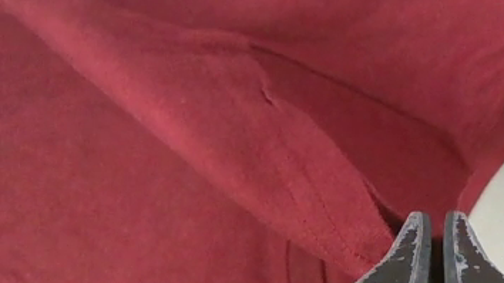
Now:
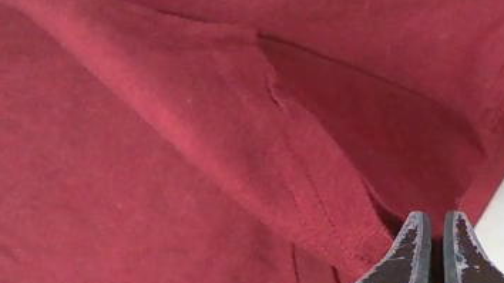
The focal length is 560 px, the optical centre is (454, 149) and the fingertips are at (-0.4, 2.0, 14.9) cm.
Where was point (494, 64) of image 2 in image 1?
[472, 84]
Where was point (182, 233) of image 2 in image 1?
[184, 255]
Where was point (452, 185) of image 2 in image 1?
[435, 198]
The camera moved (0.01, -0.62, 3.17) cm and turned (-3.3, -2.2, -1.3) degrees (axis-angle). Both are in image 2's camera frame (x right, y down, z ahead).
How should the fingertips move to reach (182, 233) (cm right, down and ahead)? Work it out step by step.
Match in image 1: (184, 255)
Lens distortion: small
With the camera's turn undone = (184, 255) rotated by (3.3, 2.2, 1.3) degrees = (210, 215)
Parallax in x = 210 - 182 = 28 px
Pixels from centre = 210 - 454 = -244 px
Depth = (focal length * move right - pixels from centre * move ahead) / parallax = (560 * 0.01 - (-244) * 3.17) / 28 = (5.6 - (-773.48)) / 28 = 779.08 / 28 = 27.8 cm
Right of the camera = (x - centre x) * depth / focal length = (182 - 454) * 27.8 / 560 = -13.5 cm
Down from the camera = (y - centre y) * depth / focal length = (233 - 149) * 27.8 / 560 = 4.2 cm
Offset = (right, down, depth) - fingertips = (-13.5, 4.2, 27.8) - (-0.4, 2.0, 14.9) = (-13.1, 2.2, 12.9) cm
Is that point where the fingertips would close? no
